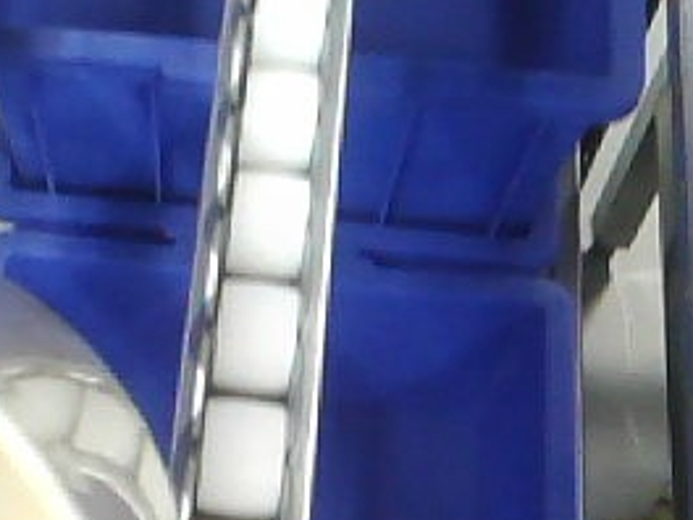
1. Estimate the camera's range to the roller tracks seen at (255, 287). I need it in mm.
358 millimetres.
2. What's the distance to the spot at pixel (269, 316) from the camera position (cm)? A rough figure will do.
35 centimetres.
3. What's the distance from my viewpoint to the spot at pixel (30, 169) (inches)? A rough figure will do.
30 inches.
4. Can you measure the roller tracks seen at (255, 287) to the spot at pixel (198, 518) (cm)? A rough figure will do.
7 centimetres.
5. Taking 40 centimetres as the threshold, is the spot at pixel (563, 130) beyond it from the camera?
Yep.
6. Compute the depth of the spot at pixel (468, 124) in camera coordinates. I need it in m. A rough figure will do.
0.68 metres.
